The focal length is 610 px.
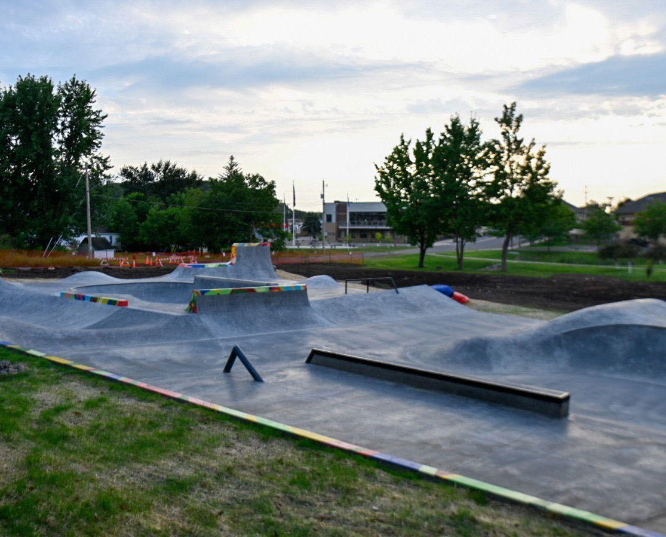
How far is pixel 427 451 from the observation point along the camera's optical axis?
6.61m

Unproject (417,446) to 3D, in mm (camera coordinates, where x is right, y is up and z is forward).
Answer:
(940, -1974, 6794)

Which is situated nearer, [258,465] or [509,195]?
[258,465]

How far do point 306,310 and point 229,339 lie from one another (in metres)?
3.31

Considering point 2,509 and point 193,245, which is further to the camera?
point 193,245

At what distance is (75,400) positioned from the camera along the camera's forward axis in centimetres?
842

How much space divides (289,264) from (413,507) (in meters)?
42.2

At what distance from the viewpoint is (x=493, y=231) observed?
58444mm

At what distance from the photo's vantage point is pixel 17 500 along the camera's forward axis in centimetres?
501

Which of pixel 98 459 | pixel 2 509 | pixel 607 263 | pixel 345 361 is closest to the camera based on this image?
pixel 2 509

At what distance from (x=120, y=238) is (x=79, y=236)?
21.6 m

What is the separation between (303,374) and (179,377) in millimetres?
2096

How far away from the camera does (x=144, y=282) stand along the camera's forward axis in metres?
22.9

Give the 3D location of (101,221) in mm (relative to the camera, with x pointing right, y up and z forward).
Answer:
(-19159, 3856, 50367)

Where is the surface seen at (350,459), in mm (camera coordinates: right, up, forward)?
(179, -1977, 6323)

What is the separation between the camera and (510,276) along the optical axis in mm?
37383

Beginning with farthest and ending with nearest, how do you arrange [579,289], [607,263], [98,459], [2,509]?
[607,263] → [579,289] → [98,459] → [2,509]

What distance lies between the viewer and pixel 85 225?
164ft

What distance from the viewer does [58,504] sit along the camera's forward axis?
495 centimetres

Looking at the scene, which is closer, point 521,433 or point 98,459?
point 98,459

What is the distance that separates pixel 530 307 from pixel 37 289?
696 inches

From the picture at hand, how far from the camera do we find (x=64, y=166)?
48246 mm

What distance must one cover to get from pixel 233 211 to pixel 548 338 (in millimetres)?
46667
